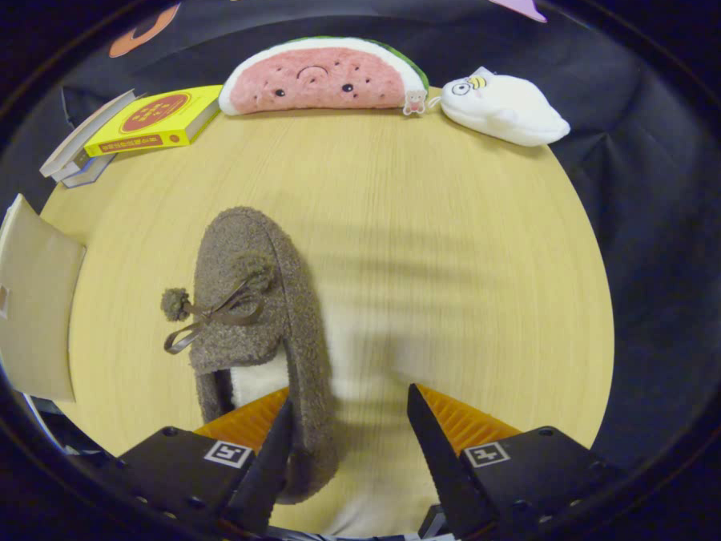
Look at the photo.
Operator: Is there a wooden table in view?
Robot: yep
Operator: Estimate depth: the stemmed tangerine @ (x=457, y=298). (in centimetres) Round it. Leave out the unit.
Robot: not in this picture
